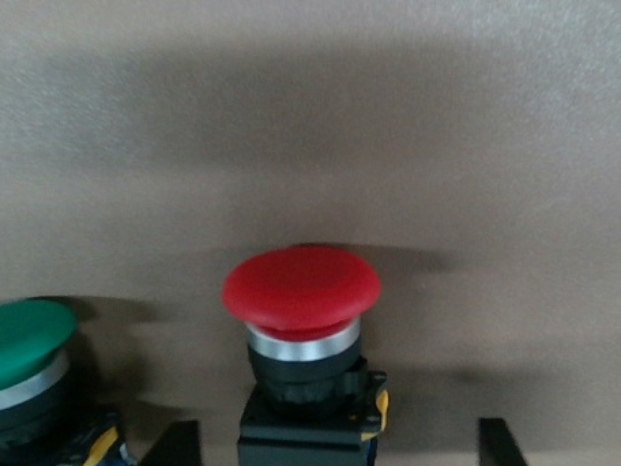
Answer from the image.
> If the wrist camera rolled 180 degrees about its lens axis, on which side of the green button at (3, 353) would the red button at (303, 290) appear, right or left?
Left.
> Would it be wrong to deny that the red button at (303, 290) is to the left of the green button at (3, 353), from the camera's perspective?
No.
